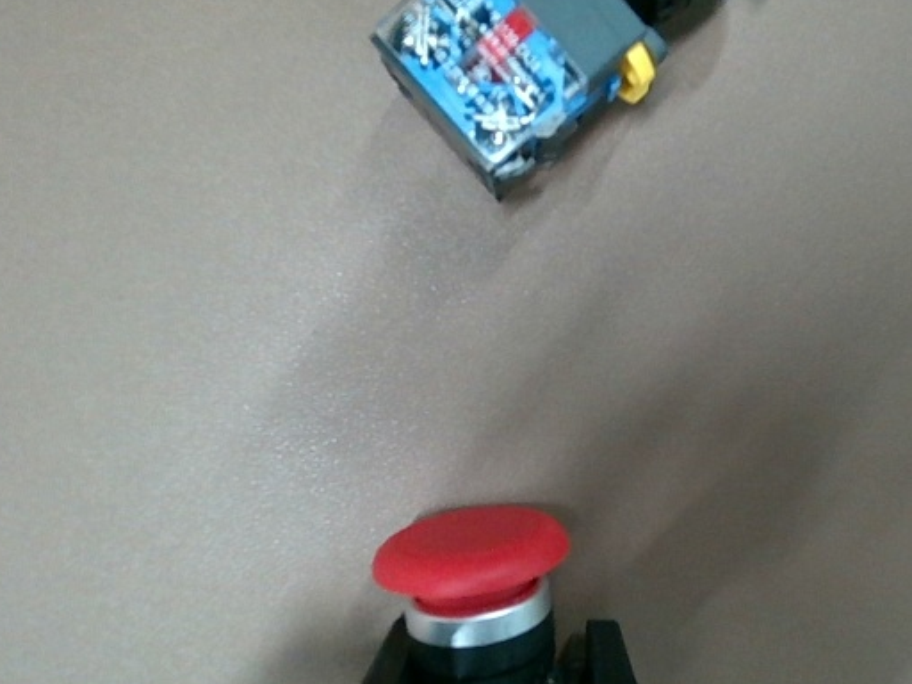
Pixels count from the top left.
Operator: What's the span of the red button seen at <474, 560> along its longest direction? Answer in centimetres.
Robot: 4
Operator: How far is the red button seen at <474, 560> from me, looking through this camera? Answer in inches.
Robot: 5
